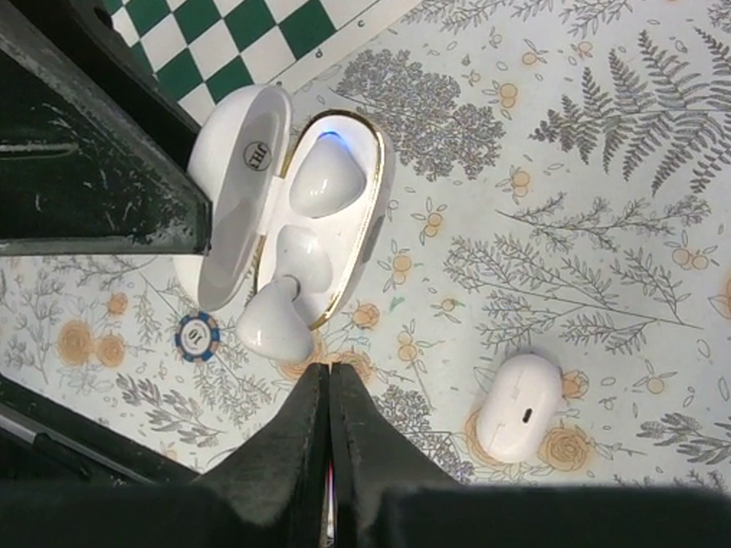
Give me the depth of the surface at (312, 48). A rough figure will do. Around 47 cm.
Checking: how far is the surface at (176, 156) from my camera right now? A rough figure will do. Around 15 cm.
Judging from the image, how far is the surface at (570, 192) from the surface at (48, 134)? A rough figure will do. Around 33 cm.
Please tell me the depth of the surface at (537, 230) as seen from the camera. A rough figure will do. Around 40 cm.
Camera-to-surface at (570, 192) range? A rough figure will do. Around 40 cm.
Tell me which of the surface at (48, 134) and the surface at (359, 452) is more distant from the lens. The surface at (48, 134).
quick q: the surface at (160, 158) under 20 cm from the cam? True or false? True.
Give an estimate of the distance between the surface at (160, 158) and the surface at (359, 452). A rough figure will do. Around 8 cm.
